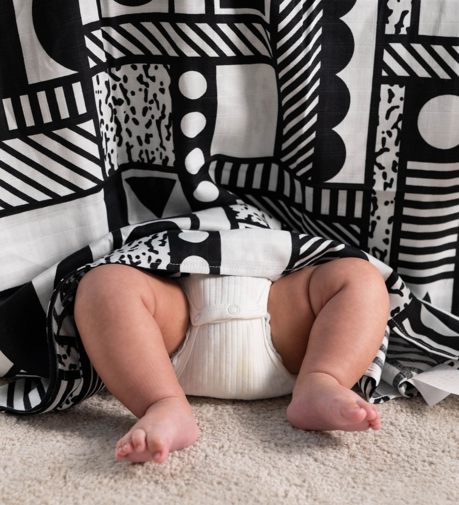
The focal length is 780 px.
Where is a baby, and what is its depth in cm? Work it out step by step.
Location: (233, 346)
Edges: (86, 351), (382, 338)
Size in the image = √((382 - 86)² + (351 - 338)²) = 296 px
Real size ≈ 26.4 cm
Depth = focal length × real size / size in the image = 780 × 26.4 / 296 = 69.6 cm
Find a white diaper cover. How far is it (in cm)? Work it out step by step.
Location: (229, 340)
Edges: (211, 275), (245, 399)
Size in the image = √((245 - 211)² + (399 - 275)²) = 129 px
Real size ≈ 11.8 cm
Depth = focal length × real size / size in the image = 780 × 11.8 / 129 = 71.3 cm
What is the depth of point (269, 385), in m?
0.705
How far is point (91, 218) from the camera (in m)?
0.784
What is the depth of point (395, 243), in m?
0.813
